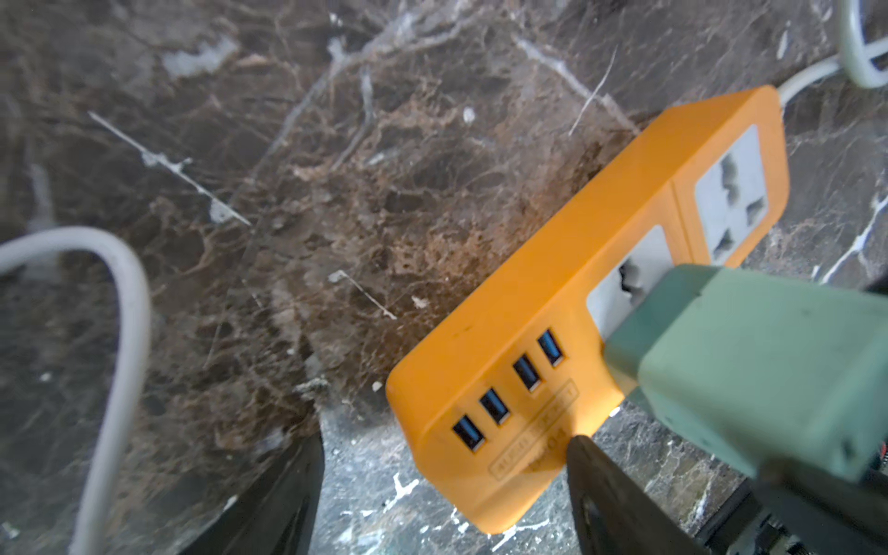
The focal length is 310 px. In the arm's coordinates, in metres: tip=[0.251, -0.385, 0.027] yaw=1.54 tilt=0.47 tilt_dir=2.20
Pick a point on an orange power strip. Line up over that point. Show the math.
Orange power strip: at (504, 384)
Where the gripper would land: (440, 453)
Gap right in the image ~ 0.012 m
Gap up in the image ~ 0.025 m
Image right, in the arm's axes = (cos(yaw), sin(yaw)) = (cos(1.54), sin(1.54)) = (0.031, 1.000)
Image up, in the arm's axes = (-sin(yaw), cos(yaw)) = (-1.000, 0.031)
Move = gap right * image right + gap up * image up = 0.012 * (0.031, 1.000) + 0.025 * (-1.000, 0.031) = (-0.025, 0.013) m
Goal = tip + move = (0.251, -0.385) + (-0.025, 0.013) = (0.226, -0.372) m
Length of the move = sqrt((-0.025)**2 + 0.013**2) = 0.028 m
Lined up before the move (within 0.02 m)? 0.028 >= 0.02, so no
